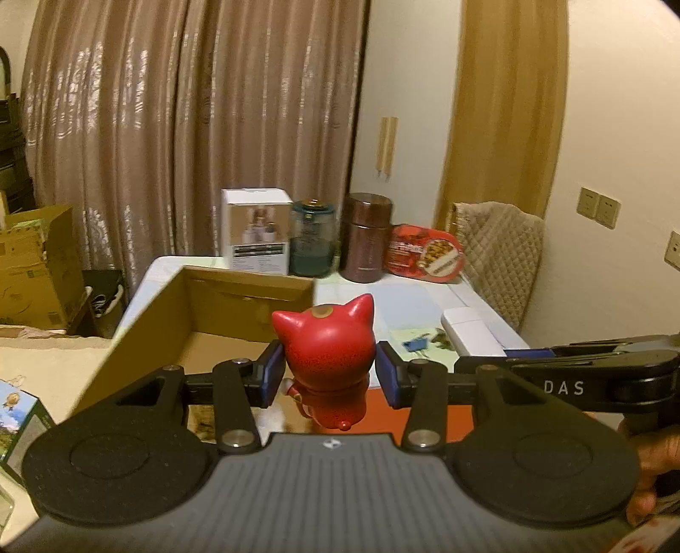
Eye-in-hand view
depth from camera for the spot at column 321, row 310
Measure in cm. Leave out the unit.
15.0
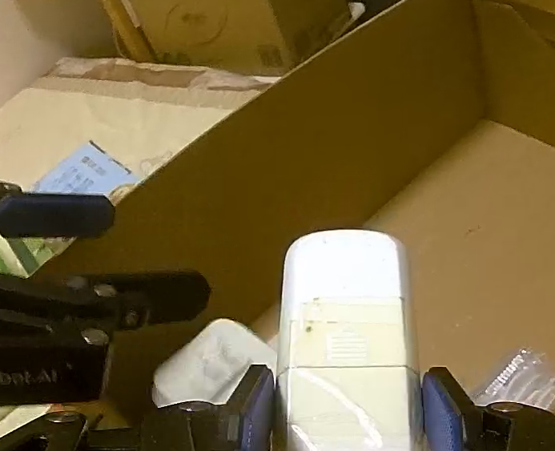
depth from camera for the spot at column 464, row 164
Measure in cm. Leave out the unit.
40.4
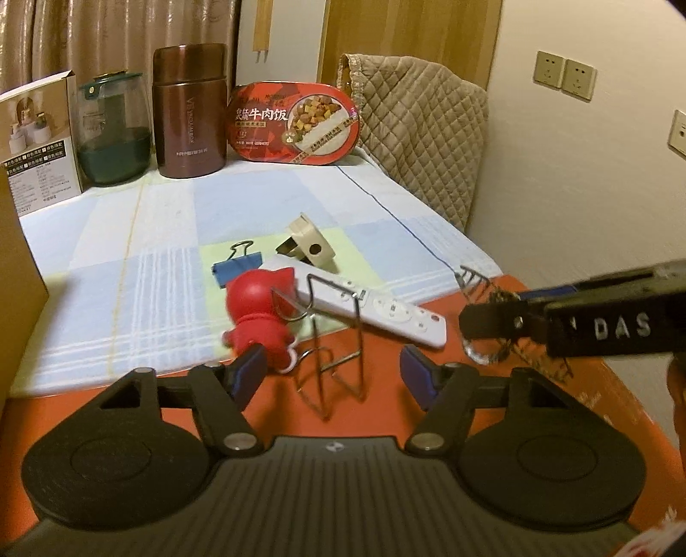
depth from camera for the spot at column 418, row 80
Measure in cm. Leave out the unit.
55.4
